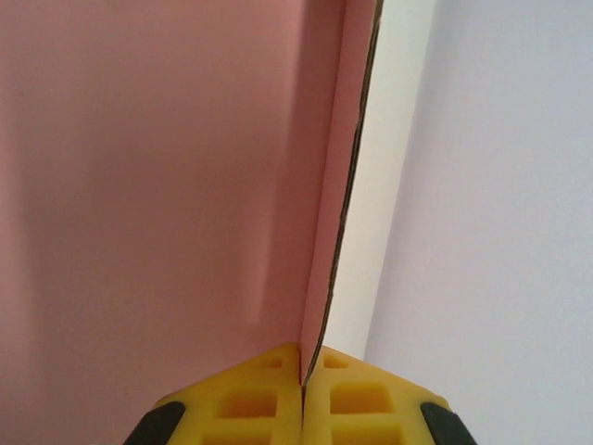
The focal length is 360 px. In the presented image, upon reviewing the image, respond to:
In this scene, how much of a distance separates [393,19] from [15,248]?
31.9cm

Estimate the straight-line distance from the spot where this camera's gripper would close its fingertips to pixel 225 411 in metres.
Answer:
0.030

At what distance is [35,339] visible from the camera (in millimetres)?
126

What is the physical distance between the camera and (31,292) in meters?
0.120

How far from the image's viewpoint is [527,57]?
381 millimetres

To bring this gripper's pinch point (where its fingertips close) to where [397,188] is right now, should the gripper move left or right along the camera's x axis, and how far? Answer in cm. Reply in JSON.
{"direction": "right", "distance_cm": 12.6}

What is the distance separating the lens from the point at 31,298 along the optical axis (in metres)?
0.121

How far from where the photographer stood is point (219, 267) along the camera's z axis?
13.4cm

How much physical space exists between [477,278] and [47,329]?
0.468m

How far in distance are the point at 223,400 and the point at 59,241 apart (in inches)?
3.44

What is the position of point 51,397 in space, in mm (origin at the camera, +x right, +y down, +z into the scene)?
(-93, 66, 135)

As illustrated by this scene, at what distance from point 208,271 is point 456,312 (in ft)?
1.475

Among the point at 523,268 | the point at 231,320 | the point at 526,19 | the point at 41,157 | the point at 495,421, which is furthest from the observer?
the point at 495,421

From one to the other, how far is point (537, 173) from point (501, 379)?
0.275 m

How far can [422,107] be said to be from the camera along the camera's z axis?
44.2 centimetres

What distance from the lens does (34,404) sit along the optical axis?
0.132 metres

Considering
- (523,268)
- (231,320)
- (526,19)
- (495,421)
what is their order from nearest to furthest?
(231,320) → (526,19) → (523,268) → (495,421)

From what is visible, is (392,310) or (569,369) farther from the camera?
(392,310)

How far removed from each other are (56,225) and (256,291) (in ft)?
0.231

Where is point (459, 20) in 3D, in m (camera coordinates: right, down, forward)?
(0.183, -0.229, 0.408)

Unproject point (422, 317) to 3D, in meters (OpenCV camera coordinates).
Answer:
(0.181, 0.139, 0.525)

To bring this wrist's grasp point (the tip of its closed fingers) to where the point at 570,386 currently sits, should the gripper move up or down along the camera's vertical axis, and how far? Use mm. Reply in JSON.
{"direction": "down", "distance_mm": 161}

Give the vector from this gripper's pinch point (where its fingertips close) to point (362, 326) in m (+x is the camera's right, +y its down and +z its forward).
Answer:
(0.090, 0.113, 0.419)

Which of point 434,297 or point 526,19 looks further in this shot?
point 434,297

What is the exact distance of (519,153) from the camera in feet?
1.330

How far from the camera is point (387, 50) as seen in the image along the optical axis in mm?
318

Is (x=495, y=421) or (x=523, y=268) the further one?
(x=495, y=421)
